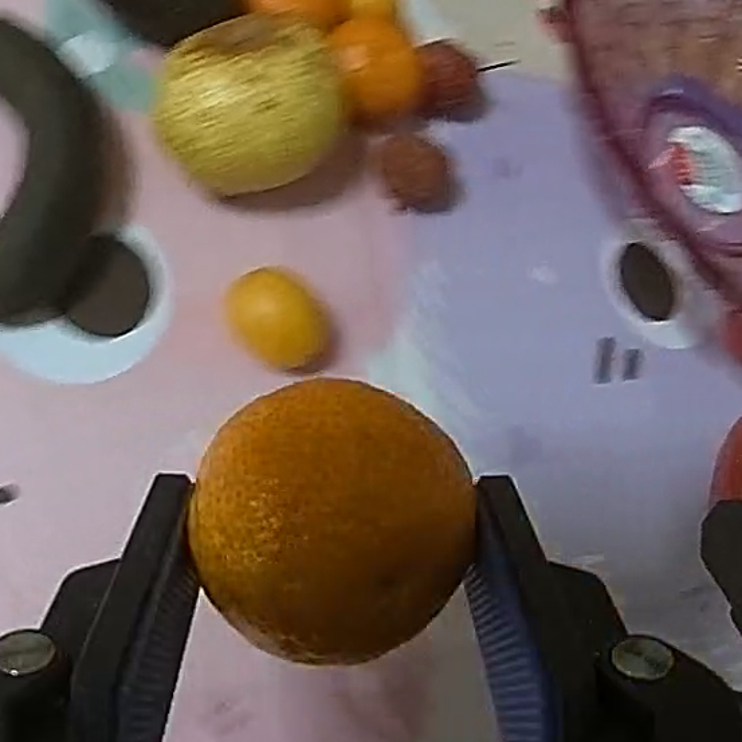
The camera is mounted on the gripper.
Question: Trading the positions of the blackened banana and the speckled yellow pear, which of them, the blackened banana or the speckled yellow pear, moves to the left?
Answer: the speckled yellow pear

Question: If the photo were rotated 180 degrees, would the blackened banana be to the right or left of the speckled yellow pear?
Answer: right

